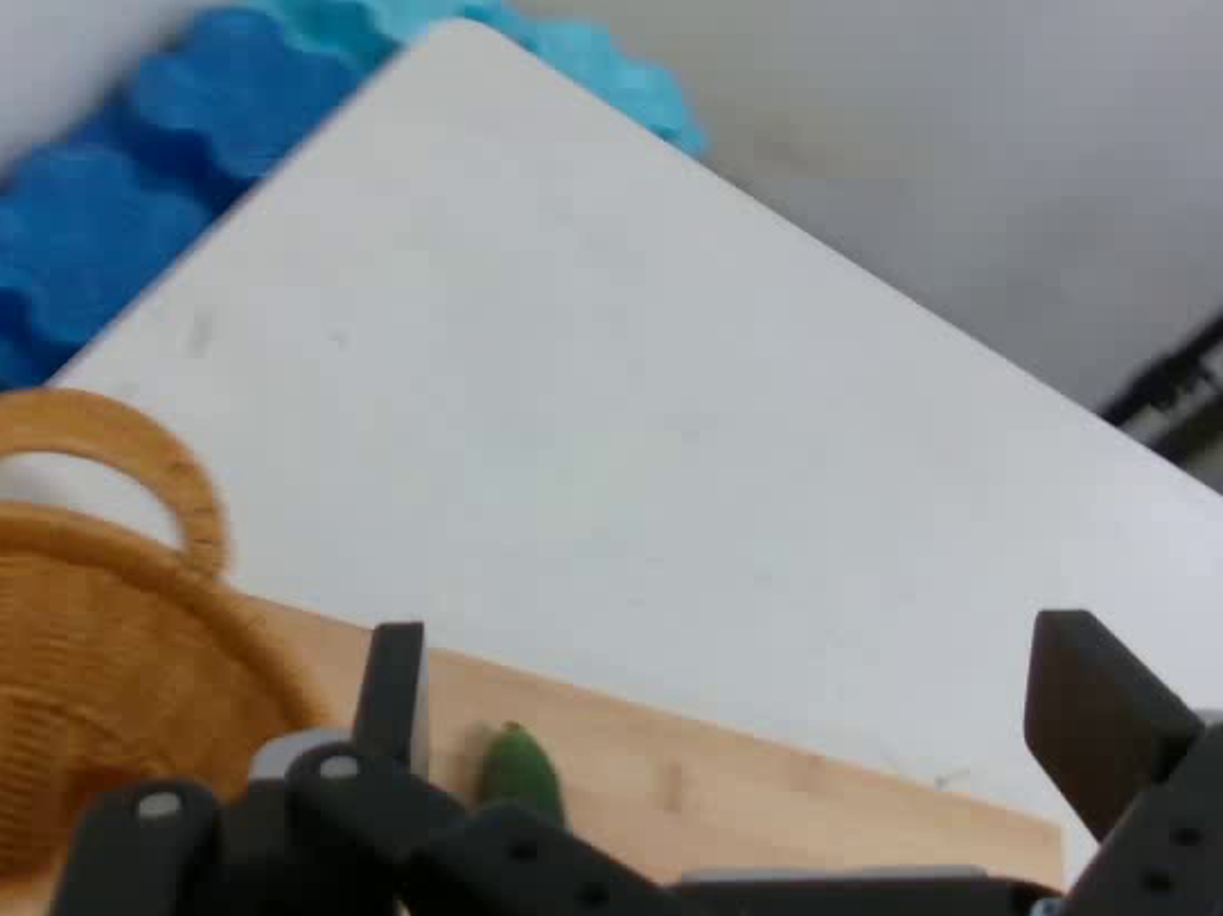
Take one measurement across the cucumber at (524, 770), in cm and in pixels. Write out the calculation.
Real size: about 2.9 cm
Edges: (484, 760), (559, 780)
Size in the image = sqrt((559 - 484)^2 + (780 - 760)^2) = 78 px
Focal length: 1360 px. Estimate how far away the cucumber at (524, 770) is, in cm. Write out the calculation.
Depth = focal length * real size / size in the image = 1360 * 2.9 / 78 = 50.6 cm
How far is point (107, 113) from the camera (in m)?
0.888
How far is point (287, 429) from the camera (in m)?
0.614
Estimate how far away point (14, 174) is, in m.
0.838
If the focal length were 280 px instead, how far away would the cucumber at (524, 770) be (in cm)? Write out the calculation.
Depth = focal length * real size / size in the image = 280 * 2.9 / 78 = 10.4 cm
